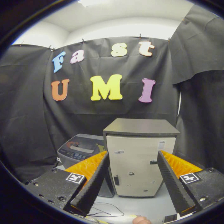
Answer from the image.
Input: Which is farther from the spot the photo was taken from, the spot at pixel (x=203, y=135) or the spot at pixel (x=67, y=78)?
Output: the spot at pixel (x=67, y=78)
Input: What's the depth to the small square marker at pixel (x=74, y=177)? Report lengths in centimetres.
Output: about 6.8 centimeters
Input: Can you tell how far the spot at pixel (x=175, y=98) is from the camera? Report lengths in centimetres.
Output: about 71.5 centimeters
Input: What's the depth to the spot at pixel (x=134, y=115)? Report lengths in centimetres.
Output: about 84.4 centimeters
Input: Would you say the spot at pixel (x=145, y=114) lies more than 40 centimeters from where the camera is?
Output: yes
